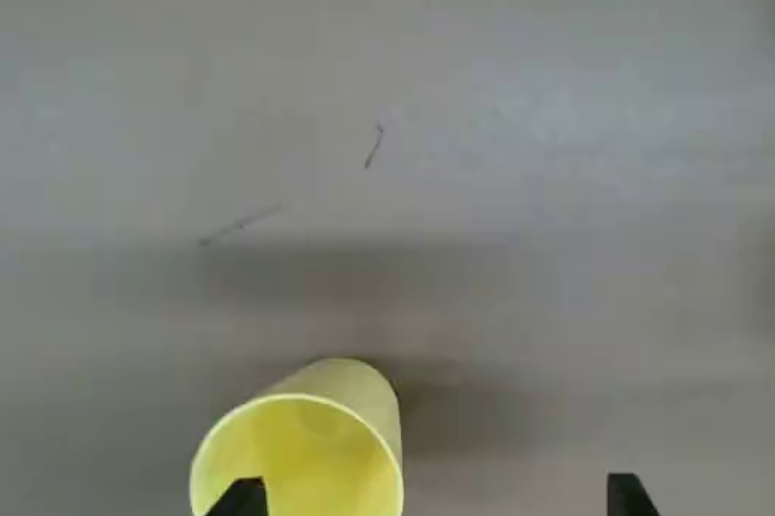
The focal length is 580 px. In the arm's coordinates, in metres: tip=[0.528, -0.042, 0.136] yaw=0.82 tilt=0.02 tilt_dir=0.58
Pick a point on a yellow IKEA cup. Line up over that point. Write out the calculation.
Yellow IKEA cup: at (318, 433)
Going straight down, the gripper lands at: (451, 354)
Error right in the image ≈ -0.067 m
Error up in the image ≈ -0.038 m
Image right, in the arm's axes = (cos(yaw), sin(yaw)) = (cos(0.82), sin(0.82)) = (0.682, 0.731)
Image up, in the arm's axes = (-sin(yaw), cos(yaw)) = (-0.731, 0.682)
Move = error right × image right + error up × image up = -0.067 × (0.682, 0.731) + (-0.038) × (-0.731, 0.682) = (-0.018, -0.075) m
Target = tip + move = (0.528, -0.042) + (-0.018, -0.075) = (0.510, -0.117) m
Distance to move = √((-0.018)² + (-0.075)²) = 0.077 m
Already lined up (within 0.02 m)? 0.077 ≥ 0.02, so no
